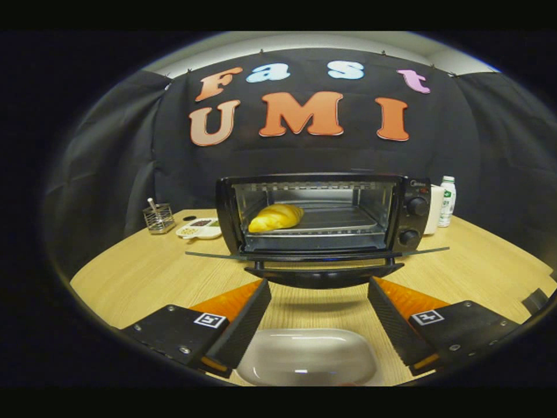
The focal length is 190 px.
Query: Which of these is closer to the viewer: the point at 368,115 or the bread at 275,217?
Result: The nearer one is the bread at 275,217.
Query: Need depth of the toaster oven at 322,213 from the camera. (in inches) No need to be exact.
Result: 17 in, roughly.
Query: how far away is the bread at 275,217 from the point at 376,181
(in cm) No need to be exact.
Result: They're about 18 cm apart.
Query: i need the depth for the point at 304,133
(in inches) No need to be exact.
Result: It's about 34 in away.
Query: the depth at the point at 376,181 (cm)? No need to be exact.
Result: Roughly 26 cm.
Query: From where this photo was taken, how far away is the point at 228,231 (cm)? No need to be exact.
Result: The depth is 33 cm.
